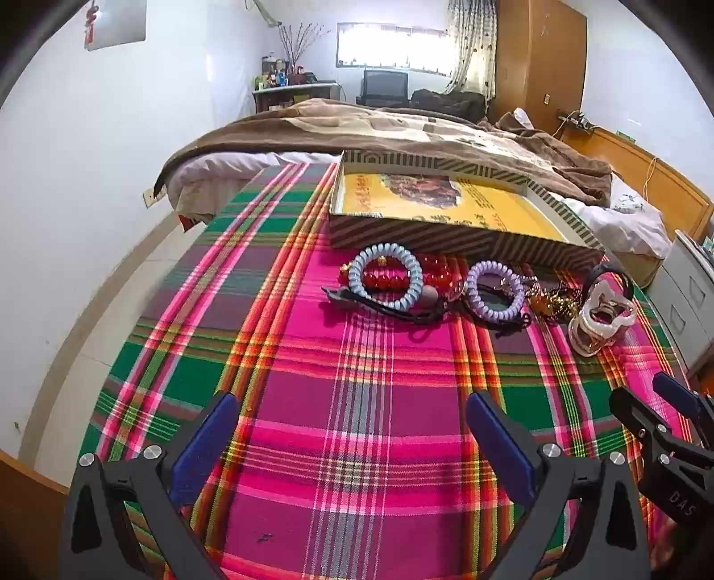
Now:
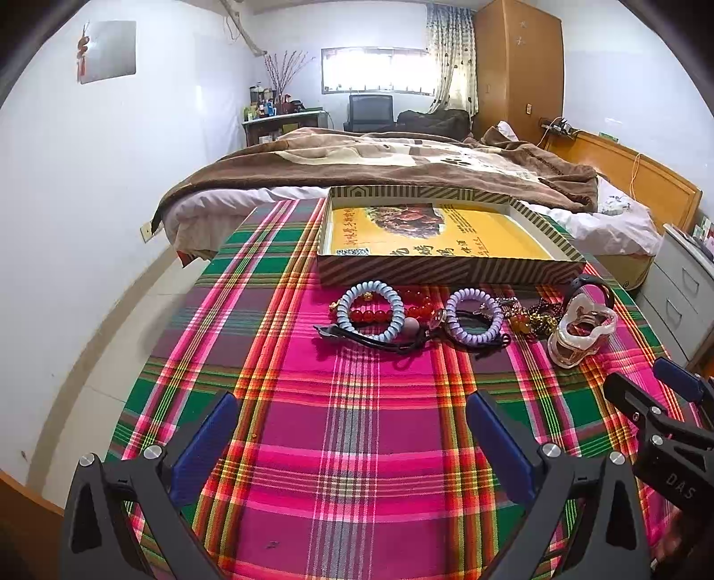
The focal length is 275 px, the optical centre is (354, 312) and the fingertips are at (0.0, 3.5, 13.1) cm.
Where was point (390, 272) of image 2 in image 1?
[406, 238]
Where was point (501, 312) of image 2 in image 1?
[522, 289]
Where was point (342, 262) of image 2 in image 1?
[355, 223]
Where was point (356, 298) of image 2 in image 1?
[370, 261]
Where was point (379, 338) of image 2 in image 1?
[395, 305]
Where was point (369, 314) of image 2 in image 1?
[383, 280]
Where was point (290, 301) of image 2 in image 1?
[296, 262]
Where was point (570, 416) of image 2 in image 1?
[589, 407]
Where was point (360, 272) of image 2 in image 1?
[374, 235]
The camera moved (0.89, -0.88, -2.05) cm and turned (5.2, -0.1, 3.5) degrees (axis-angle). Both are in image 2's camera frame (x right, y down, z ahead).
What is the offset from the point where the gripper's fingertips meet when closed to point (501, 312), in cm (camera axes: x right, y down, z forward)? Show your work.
Match in image 1: (522, 289)
Lens distortion: too large to triangulate
Depth ~ 21.0 cm
Right of the camera ~ 12.5 cm
Down from the camera ~ 0.0 cm
Offset = (right, down, depth) - fingertips = (12.5, 0.0, 21.0) - (0.0, 3.5, 13.1) = (12.5, -3.5, 7.9) cm
Would the fingertips close on that exact spot? no
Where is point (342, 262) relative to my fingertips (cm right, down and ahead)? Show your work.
Match in image 1: (355, 223)
Lens distortion: too large to triangulate
Depth ~ 24.3 cm
Right of the camera = (x - centre x) * depth / focal length = (342 - 354) * 24.3 / 275 = -1.1 cm
Down from the camera = (y - centre y) * depth / focal length = (262 - 312) * 24.3 / 275 = -4.4 cm
Offset = (right, down, depth) - fingertips = (-1.1, -4.4, 24.3) - (0.0, 3.5, 13.1) = (-1.1, -7.9, 11.2) cm
Would the fingertips close on that exact spot? no
